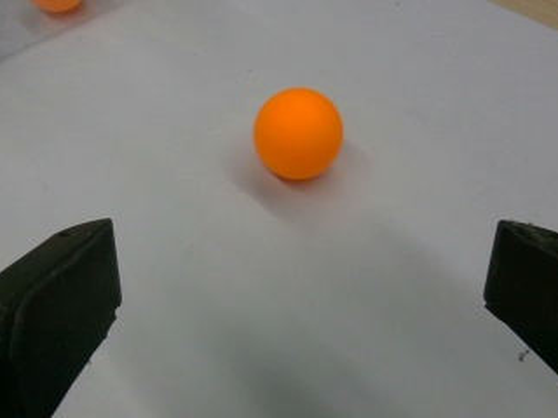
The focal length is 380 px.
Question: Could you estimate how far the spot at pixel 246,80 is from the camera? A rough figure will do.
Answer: Approximately 22 cm

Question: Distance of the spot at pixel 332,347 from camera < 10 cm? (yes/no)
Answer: No

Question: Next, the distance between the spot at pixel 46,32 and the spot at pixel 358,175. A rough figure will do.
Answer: Approximately 21 cm

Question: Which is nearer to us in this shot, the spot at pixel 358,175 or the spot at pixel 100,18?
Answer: The spot at pixel 358,175

